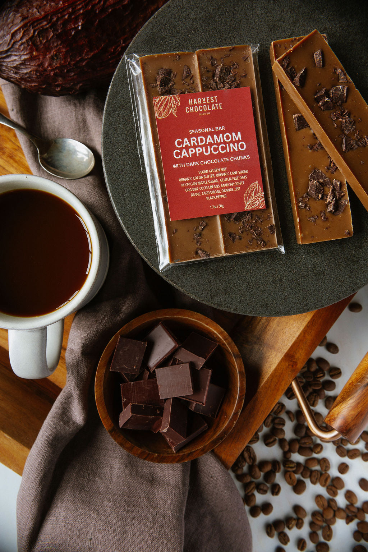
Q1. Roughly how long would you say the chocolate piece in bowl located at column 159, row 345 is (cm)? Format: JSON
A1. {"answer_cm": 3.4}

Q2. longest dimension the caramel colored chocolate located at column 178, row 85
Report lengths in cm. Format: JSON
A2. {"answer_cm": 13.0}

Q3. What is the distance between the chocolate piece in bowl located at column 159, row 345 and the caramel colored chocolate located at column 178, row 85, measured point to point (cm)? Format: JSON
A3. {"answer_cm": 18.0}

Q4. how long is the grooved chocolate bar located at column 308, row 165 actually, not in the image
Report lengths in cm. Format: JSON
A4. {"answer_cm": 12.9}

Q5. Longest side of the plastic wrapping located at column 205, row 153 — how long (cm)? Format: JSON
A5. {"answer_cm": 13.0}

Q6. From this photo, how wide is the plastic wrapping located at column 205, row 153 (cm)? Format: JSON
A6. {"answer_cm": 7.8}

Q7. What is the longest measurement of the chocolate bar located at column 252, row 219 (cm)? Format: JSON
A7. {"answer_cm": 12.9}

